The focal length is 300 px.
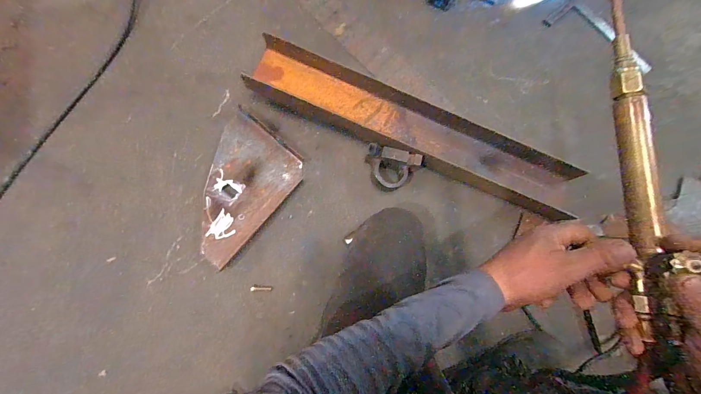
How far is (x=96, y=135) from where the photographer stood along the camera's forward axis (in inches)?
29.40

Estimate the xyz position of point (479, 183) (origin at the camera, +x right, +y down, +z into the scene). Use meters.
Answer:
(0.315, -0.032, 0.727)

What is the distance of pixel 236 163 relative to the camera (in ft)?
2.39

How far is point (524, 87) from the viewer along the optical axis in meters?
0.84

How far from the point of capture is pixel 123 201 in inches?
28.35

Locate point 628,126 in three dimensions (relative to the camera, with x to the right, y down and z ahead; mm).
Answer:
(288, -73, 308)

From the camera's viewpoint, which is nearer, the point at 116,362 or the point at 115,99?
the point at 116,362

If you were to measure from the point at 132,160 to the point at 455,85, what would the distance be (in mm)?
855

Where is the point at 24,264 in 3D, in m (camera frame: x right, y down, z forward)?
(-0.768, 0.159, 0.701)

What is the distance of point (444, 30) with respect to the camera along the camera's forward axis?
2.776 feet

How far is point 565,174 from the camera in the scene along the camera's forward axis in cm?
73.9

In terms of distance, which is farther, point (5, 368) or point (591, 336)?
point (5, 368)

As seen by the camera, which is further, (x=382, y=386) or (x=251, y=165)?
(x=251, y=165)

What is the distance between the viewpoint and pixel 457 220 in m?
0.77

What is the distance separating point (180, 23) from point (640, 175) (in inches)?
39.68

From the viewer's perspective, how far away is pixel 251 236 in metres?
0.70

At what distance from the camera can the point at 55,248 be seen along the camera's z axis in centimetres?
71.0

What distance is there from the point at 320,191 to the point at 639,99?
57.7cm

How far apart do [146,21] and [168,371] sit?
0.89m

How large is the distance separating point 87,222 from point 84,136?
8.59 inches

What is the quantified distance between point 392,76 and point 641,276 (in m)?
0.67
